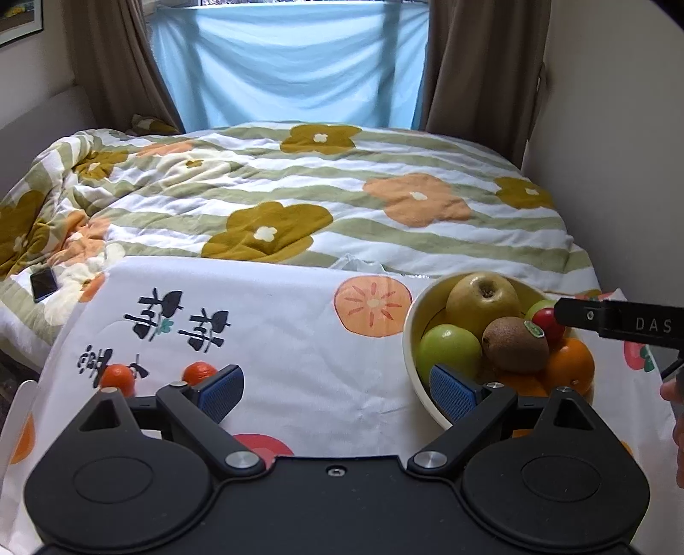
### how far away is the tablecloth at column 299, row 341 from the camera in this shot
Somewhere near 29.6 cm.

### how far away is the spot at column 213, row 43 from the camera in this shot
Somewhere near 106.9 cm.

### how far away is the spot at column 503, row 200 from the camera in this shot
Somewhere near 84.1 cm.

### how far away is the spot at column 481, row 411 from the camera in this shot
Somewhere near 8.1 cm.

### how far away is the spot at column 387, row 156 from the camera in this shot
Somewhere near 96.4 cm.

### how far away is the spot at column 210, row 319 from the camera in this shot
Somewhere near 30.8 cm.

